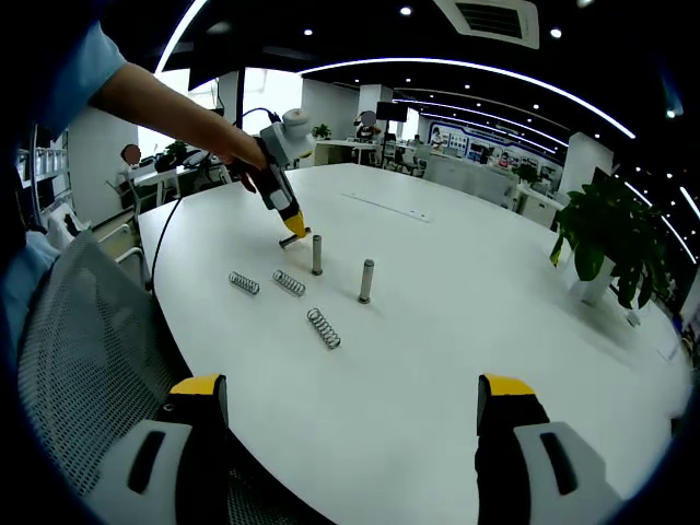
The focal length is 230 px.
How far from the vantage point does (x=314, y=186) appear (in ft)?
2.503

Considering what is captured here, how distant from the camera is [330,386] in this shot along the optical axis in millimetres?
191

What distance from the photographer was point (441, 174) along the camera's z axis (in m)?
1.068

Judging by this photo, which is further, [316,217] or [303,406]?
[316,217]

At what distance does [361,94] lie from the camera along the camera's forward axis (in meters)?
4.498

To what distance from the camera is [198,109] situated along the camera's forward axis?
7.18 inches

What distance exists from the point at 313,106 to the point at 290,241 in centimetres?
565.4

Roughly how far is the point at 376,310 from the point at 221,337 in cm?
18.8

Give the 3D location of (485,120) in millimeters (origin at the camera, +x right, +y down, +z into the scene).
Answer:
(3768, -4327, 4805)

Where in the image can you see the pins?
[318,255]

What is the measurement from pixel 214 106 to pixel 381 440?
16.503 ft

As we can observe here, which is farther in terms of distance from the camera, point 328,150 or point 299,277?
point 328,150

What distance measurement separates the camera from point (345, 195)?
692 millimetres

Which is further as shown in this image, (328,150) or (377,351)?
(328,150)

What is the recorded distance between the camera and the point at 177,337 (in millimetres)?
203

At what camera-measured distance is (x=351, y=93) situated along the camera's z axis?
495.5cm

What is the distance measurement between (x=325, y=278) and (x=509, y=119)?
6.731m

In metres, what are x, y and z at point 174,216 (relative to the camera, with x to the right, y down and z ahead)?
(-0.513, -0.158, 0.499)
